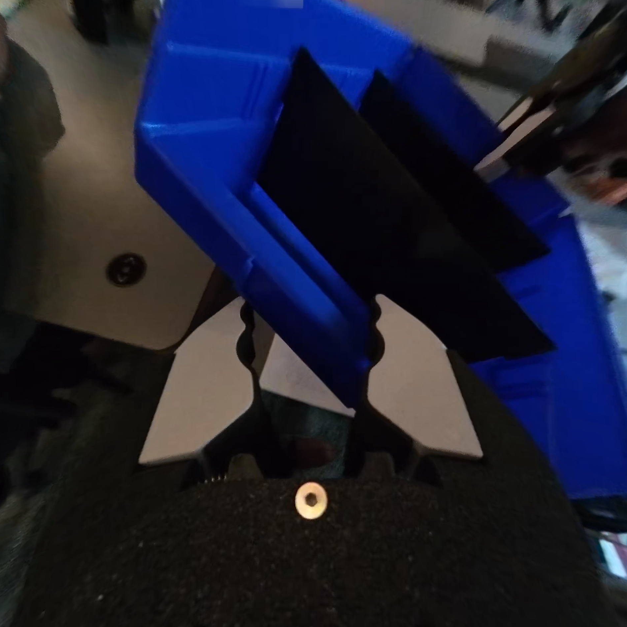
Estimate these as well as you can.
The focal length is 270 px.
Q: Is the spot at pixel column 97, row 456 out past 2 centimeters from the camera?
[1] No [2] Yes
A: [2] Yes
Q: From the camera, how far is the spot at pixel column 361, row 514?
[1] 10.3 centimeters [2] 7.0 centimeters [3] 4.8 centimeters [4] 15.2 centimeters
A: [3] 4.8 centimeters
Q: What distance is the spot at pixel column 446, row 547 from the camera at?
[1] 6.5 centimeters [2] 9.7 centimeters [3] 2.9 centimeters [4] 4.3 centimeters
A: [4] 4.3 centimeters
